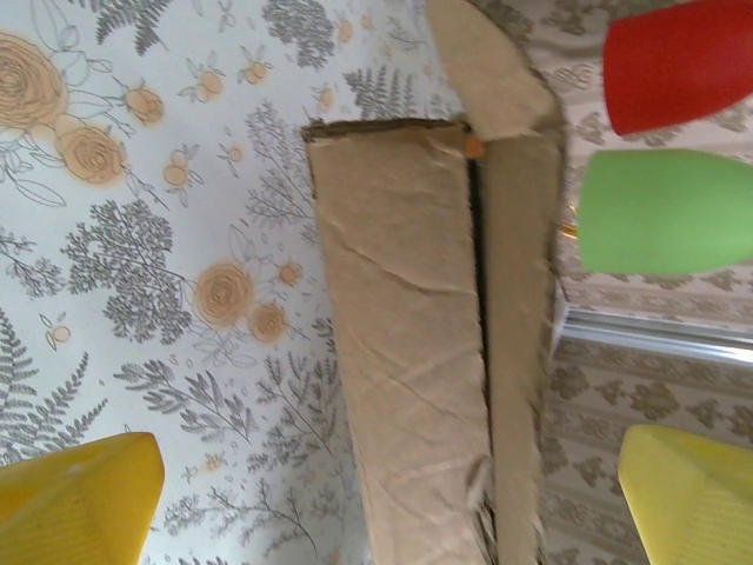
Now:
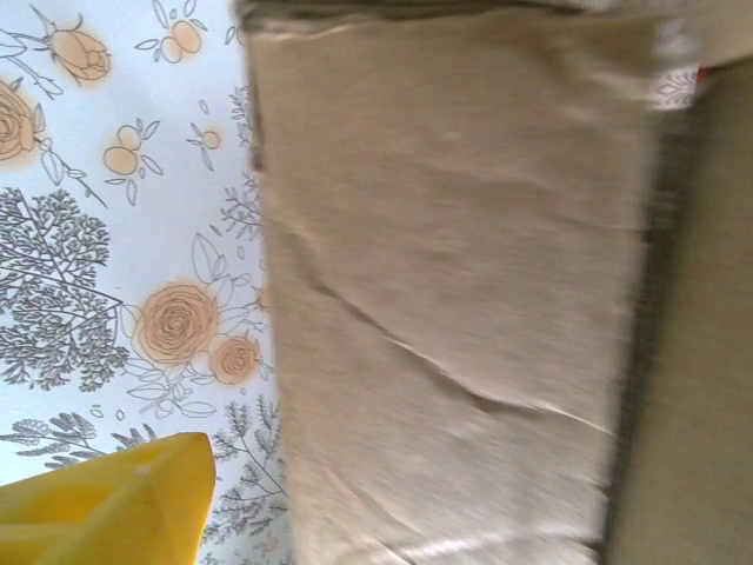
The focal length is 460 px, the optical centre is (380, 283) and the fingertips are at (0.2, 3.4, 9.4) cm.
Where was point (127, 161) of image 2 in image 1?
[179, 175]
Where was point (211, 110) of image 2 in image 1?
[232, 132]
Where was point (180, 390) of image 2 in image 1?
[229, 345]
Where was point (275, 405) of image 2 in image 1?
[302, 358]
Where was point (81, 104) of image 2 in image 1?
[147, 138]
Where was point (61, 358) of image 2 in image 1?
[148, 319]
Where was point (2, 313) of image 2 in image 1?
[110, 287]
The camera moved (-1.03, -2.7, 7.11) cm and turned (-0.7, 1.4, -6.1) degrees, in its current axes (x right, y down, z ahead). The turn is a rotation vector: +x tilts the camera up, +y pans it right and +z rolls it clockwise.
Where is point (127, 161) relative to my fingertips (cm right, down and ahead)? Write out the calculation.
In image 1: (179, 175)
Lens distortion: small
Without the rotation = (179, 175) rotated by (0.7, -1.4, 6.1) degrees = (178, 146)
Disparity in x = 178 - 127 = 51 px
Pixels from centre = 178 - 380 = -202 px
Depth = (focal length * move right - pixels from centre * move ahead) / disparity = (460 * (-1.03) - (-202) * 7.11) / 51 = (-473.8 - (-1436.22)) / 51 = 962.42 / 51 = 18.9 cm
Right of the camera = (x - centre x) * depth / focal length = (127 - 380) * 18.9 / 460 = -10.4 cm
Down from the camera = (y - centre y) * depth / focal length = (161 - 283) * 18.9 / 460 = -5.0 cm
From the fingertips = (right, down, depth) - fingertips = (-10.4, -5.0, 18.9) - (0.2, 3.4, 9.4) = (-10.6, -8.4, 9.5) cm
Between the fingers? no
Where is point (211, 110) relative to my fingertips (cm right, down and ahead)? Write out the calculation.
In image 1: (232, 132)
Lens distortion: small
Without the rotation = (232, 132) rotated by (0.7, -1.4, 6.1) degrees = (236, 109)
Disparity in x = 236 - 211 = 25 px
Pixels from centre = 236 - 380 = -144 px
Depth = (focal length * move right - pixels from centre * move ahead) / disparity = (460 * (-1.03) - (-144) * 7.11) / 25 = (-473.8 - (-1023.84)) / 25 = 550.04 / 25 = 22.0 cm
Right of the camera = (x - centre x) * depth / focal length = (211 - 380) * 22.0 / 460 = -8.1 cm
Down from the camera = (y - centre y) * depth / focal length = (110 - 283) * 22.0 / 460 = -8.3 cm
From the fingertips = (right, down, depth) - fingertips = (-8.1, -8.3, 22.0) - (0.2, 3.4, 9.4) = (-8.3, -11.7, 12.6) cm
Between the fingers? no
